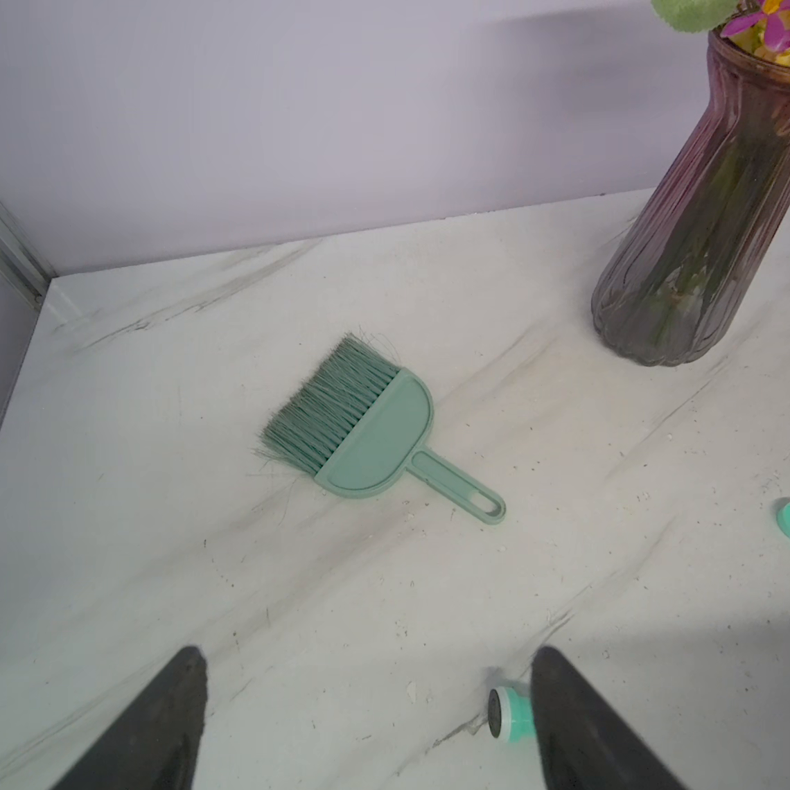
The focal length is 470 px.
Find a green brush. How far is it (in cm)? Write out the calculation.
Position in the image: (349, 431)
Opposite edges: (301, 389), (503, 518)
Span in pixels = √((503 - 301)² + (518 - 389)²) = 240 px
True span ≈ 19.1 cm
Depth = focal length · true span / span in pixels = 470 · 19.1 / 240 = 37.4 cm
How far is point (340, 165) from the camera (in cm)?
47.9
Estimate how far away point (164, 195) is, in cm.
48.9
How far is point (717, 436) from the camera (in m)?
0.360
